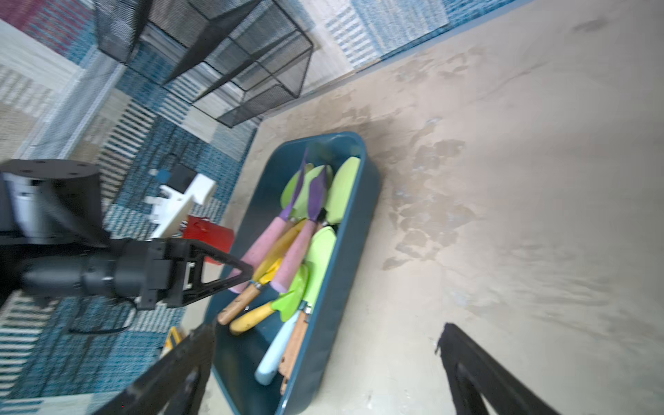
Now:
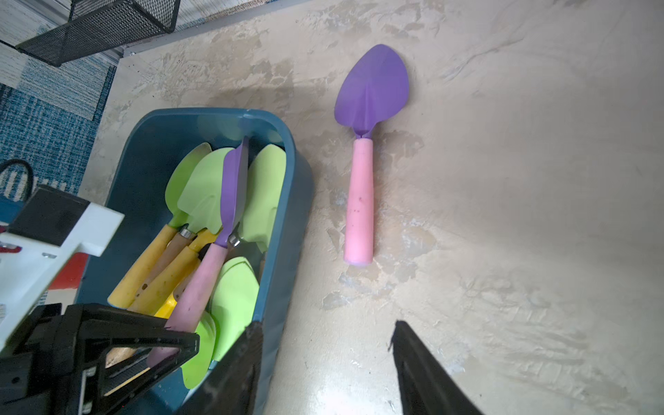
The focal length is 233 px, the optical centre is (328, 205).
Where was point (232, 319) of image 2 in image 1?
[318, 270]
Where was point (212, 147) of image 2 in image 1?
[313, 166]
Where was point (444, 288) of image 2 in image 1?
[479, 249]
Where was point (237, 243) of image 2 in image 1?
[325, 224]
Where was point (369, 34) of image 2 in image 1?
[427, 79]
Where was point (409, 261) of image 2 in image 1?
[451, 231]
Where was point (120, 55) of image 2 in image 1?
[261, 120]
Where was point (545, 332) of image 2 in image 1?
[570, 280]
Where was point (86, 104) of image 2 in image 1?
[239, 151]
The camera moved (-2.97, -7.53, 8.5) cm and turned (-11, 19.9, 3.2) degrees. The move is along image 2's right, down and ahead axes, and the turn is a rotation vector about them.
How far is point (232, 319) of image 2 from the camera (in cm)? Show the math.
Match in image 1: (318, 270)
Lens distortion: small, but non-square pixels can throw off triangulation
Depth ≈ 22.2 cm
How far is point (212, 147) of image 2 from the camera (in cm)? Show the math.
Match in image 1: (313, 166)
Lens distortion: small
Without the rotation = (313, 166) rotated by (11, -19.9, -3.2) degrees = (219, 115)
Disparity in y = 115 - 147 = -32 px
Pixels from centre = 115 - 205 = -90 px
Depth = (focal length × move down - pixels from centre × move ahead) / disparity = (233 × (-7.53) - (-90) × 8.5) / (-32) = (-1754.49 - (-765)) / (-32) = -989.49 / (-32) = 30.9 cm
